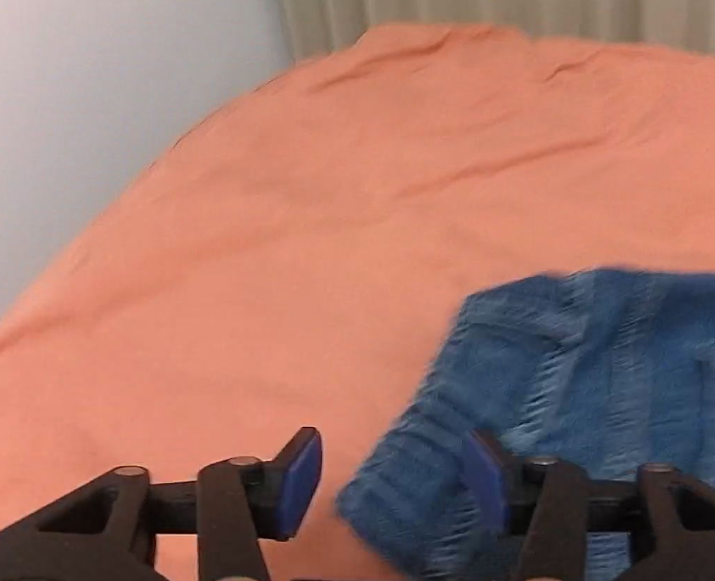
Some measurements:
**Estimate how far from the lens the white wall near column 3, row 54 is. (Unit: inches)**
It's 30.3 inches away.

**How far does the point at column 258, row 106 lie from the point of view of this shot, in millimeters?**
About 618 millimeters.

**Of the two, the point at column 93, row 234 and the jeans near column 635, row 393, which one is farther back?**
It would be the point at column 93, row 234.

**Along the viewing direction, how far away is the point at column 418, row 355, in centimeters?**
Approximately 28.7 centimeters.

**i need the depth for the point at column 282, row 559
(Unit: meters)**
The depth is 0.208 meters.

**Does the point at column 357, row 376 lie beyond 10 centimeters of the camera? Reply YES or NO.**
YES

